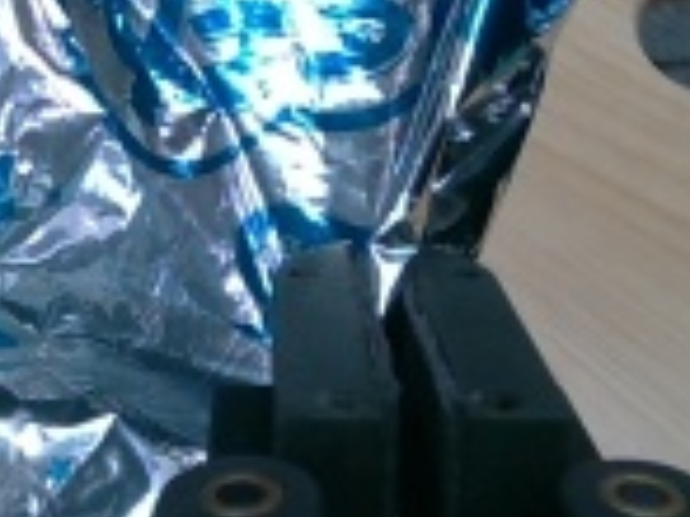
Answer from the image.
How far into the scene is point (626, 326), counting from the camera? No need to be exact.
30 cm or so.
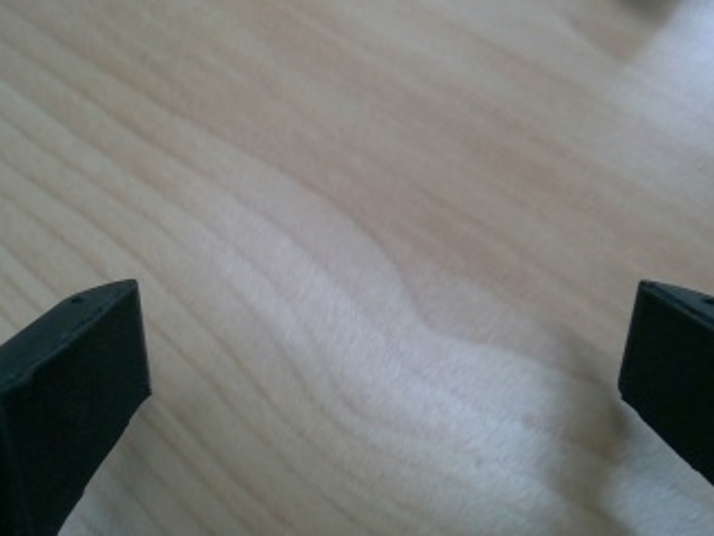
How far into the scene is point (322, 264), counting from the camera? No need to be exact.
12 cm or so.
